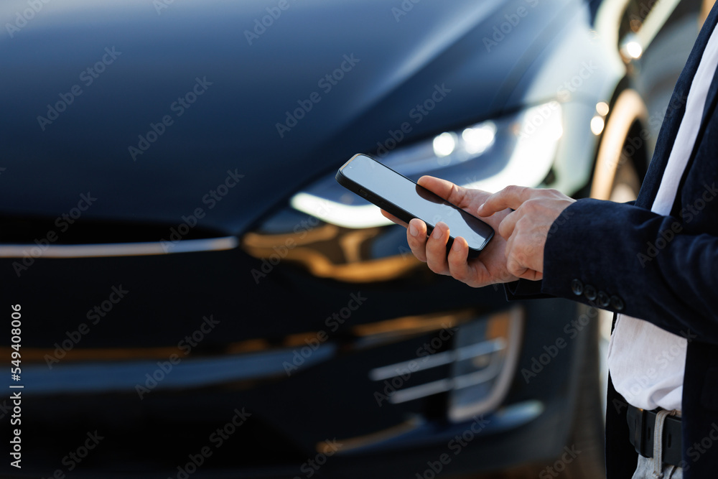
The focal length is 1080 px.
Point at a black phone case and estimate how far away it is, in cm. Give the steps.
Pixel: (396, 208)
Opposite edges: (336, 175), (482, 248)
Span in pixels = sqrt((482 - 336)^2 + (248 - 175)^2) = 163 px
Physical span: about 14.2 cm
Distance = focal length * physical span / span in pixels = 1080 * 14.2 / 163 = 94.1 cm
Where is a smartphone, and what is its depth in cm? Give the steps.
Pixel: (411, 200)
Opposite edges: (343, 166), (488, 240)
Span in pixels = sqrt((488 - 343)^2 + (240 - 166)^2) = 163 px
Physical span: about 14.1 cm
Distance = focal length * physical span / span in pixels = 1080 * 14.1 / 163 = 93.4 cm
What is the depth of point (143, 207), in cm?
107.0
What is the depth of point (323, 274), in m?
1.07
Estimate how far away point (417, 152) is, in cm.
111.7
